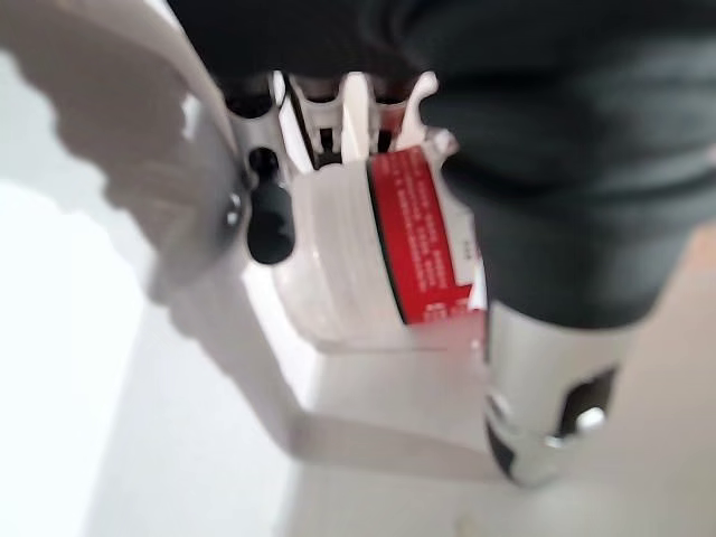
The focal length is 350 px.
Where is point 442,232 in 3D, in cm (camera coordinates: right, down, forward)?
(2.5, -1.9, 11.5)

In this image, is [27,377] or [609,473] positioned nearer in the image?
[27,377]

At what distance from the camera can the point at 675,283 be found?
0.445 feet

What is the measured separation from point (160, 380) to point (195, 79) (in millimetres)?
94

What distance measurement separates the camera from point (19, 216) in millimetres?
69

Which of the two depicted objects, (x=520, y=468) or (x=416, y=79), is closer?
(x=520, y=468)

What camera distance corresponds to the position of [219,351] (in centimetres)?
11.3

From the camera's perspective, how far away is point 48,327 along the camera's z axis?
0.236ft

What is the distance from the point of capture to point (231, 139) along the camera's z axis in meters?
0.125

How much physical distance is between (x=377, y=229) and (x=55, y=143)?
83 millimetres

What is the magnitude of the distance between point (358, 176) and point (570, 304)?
0.083 m

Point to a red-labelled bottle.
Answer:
(380,263)

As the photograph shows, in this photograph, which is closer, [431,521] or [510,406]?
[510,406]

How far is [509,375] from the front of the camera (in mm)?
76

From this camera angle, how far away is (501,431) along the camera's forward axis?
8.7 cm

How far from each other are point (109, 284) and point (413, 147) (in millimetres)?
102

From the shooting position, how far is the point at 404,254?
118 mm

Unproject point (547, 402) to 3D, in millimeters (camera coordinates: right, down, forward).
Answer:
(39, 24, 75)
